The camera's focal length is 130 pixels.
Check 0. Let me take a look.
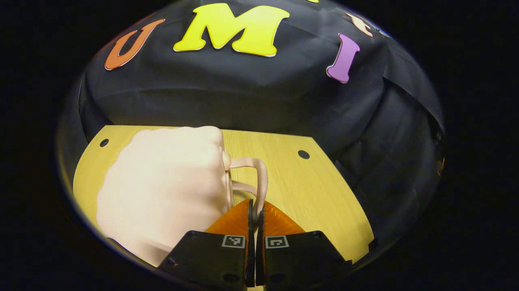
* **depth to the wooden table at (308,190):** 0.332 metres
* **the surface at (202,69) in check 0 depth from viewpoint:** 0.300 metres
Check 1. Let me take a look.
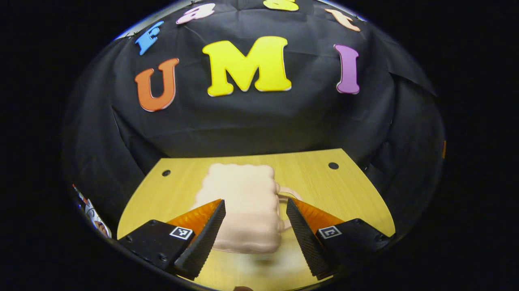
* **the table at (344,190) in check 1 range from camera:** 0.376 metres
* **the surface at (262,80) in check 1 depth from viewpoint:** 0.428 metres
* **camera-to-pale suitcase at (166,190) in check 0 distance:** 0.097 metres
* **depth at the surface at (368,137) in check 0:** 0.563 metres
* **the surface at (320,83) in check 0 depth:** 0.398 metres
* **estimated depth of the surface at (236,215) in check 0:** 0.102 metres
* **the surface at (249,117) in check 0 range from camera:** 0.463 metres
